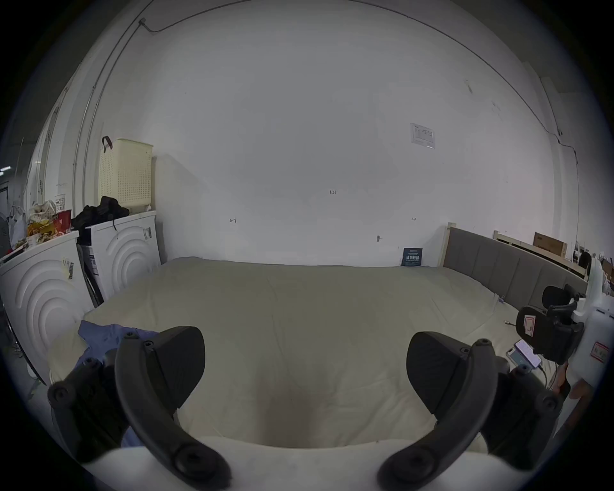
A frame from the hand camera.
How far away does the point at (423, 205) sit from the point where this was shot? Answer in a sentence.
Answer:
Its depth is about 112.5 centimetres.
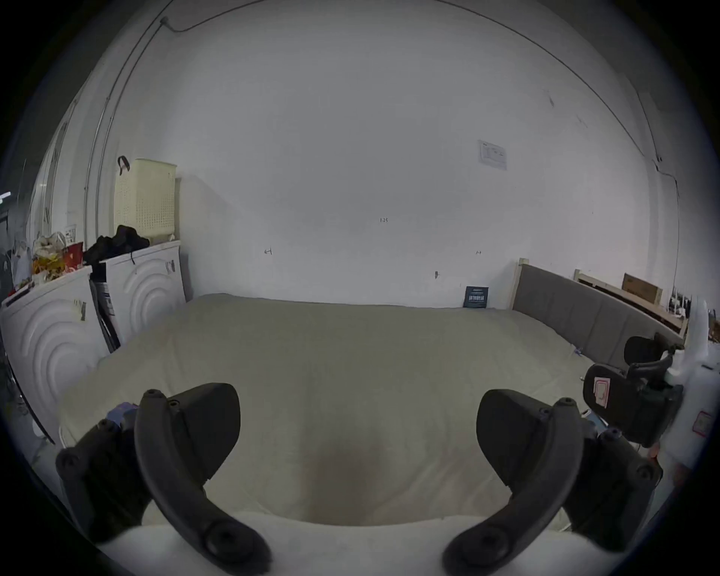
How far away does the point at (529, 296) sit from the point where this was shot? Answer in a sentence.
Answer:
Its depth is about 102.0 centimetres.
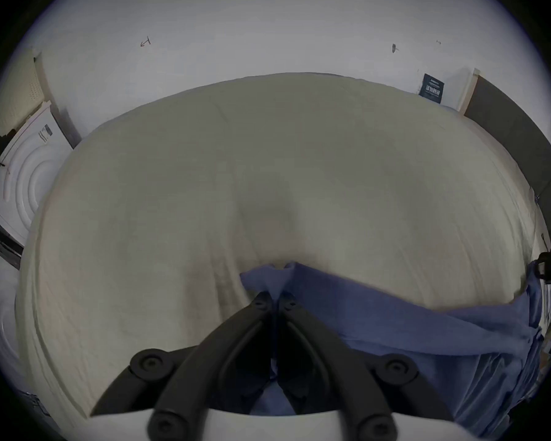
How far away does the point at (342, 114) sit from the point where this was shot? Answer in a sentence.
Answer:
Its depth is about 26.0 centimetres.
